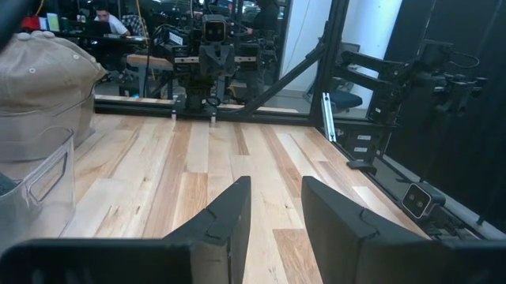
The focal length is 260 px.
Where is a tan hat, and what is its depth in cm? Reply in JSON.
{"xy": [51, 72], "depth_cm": 41.1}
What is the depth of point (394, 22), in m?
2.517
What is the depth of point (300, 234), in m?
0.346
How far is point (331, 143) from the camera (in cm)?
67.1
